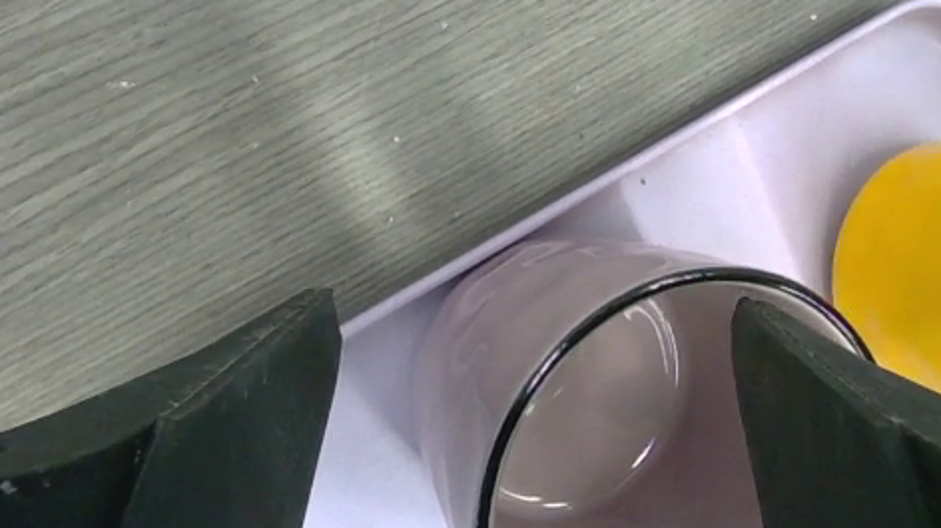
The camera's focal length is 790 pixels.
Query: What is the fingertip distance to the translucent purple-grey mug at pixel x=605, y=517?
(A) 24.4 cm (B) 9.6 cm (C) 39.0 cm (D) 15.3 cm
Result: B
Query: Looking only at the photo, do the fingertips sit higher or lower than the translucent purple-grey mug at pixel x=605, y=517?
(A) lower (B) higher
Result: B
